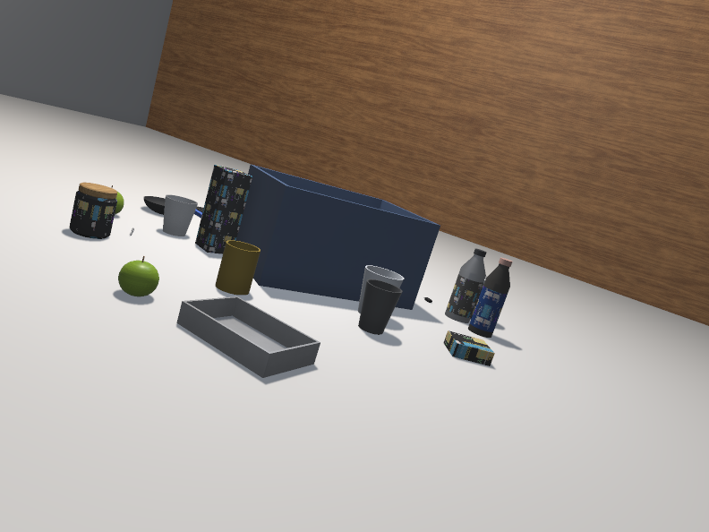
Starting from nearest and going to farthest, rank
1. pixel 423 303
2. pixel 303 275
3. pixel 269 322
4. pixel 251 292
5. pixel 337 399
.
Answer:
1. pixel 337 399
2. pixel 269 322
3. pixel 251 292
4. pixel 303 275
5. pixel 423 303

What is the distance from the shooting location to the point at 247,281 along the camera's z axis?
106.0cm

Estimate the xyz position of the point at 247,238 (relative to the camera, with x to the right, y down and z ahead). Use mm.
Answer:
(-253, -64, 1286)

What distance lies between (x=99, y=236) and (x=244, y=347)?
0.557 metres

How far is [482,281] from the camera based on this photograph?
1.364m

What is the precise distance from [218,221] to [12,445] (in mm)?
851

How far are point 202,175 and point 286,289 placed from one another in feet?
5.427

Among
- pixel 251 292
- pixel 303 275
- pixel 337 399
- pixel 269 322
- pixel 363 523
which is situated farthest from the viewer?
pixel 303 275

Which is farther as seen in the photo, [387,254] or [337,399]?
[387,254]

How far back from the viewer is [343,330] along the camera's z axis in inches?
40.80

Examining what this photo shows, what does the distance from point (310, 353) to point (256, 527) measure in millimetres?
367

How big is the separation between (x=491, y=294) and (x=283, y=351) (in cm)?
67.4

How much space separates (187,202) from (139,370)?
0.807 meters

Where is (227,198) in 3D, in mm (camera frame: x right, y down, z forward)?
(-297, -159, 1278)

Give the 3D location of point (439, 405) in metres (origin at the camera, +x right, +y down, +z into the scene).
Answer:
(0.131, 0.213, 0.833)

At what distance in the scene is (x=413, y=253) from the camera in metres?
1.295

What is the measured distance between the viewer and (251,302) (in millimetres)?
1039

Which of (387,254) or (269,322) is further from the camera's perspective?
(387,254)

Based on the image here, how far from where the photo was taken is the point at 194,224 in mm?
1551

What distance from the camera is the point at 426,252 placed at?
1.310 metres

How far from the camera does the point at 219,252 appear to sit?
131.4 centimetres

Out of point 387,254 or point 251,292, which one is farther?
point 387,254

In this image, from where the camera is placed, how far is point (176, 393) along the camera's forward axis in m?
0.638
